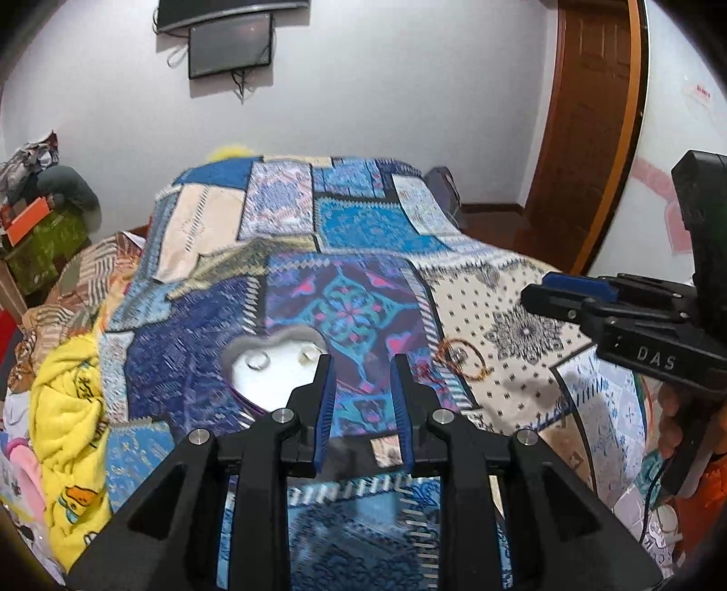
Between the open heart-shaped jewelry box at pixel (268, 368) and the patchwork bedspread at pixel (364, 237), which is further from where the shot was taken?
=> The patchwork bedspread.
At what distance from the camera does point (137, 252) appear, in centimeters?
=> ~68.5 centimeters.
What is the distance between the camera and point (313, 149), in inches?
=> ~52.2 inches.
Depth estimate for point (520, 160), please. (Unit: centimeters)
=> ~175.0 centimeters.
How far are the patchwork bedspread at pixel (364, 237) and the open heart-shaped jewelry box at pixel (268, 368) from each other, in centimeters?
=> ~38.9 centimeters.
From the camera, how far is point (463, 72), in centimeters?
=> ~120.1 centimeters.
